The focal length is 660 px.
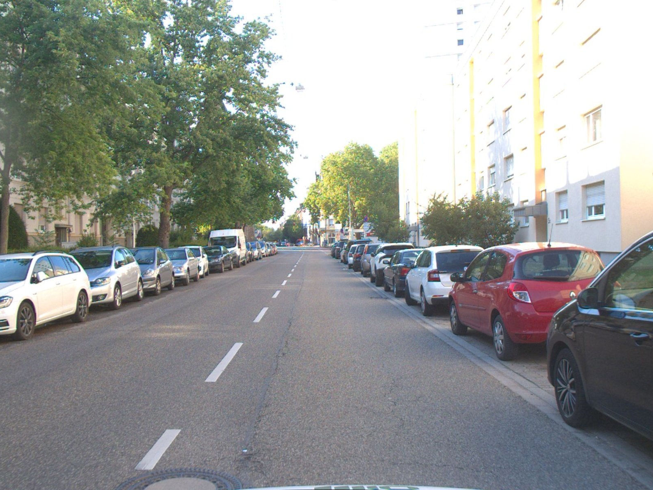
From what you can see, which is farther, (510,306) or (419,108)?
(419,108)

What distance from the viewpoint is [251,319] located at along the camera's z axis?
14.1m

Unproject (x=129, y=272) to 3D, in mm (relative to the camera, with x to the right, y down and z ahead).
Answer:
(-5287, 716, 17773)

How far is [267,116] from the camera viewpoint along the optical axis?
154 feet

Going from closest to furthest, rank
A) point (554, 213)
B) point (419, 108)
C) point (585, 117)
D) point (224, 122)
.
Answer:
1. point (585, 117)
2. point (554, 213)
3. point (224, 122)
4. point (419, 108)

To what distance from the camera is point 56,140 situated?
67.8ft

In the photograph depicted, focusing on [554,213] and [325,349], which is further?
[554,213]

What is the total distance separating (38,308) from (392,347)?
620 cm

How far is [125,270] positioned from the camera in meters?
17.3

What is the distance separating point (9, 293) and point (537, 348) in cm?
847

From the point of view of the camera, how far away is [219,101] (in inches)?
1768

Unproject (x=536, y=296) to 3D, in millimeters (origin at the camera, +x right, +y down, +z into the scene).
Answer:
(2716, 634, 8497)

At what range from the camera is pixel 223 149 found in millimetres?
47738

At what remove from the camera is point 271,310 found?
1625 centimetres

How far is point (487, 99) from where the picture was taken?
149 ft

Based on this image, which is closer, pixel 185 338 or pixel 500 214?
pixel 185 338

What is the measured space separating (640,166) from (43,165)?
66.3ft

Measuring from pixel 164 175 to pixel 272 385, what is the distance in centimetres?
3018

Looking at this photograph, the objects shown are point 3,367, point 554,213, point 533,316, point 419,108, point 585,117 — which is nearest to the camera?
point 533,316

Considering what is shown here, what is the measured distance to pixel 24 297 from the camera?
11.2m

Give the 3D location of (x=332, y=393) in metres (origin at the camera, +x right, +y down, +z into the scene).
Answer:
(0.06, 1.52, 7.11)

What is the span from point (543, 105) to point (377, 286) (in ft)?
48.0

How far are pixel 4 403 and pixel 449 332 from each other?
24.5 feet
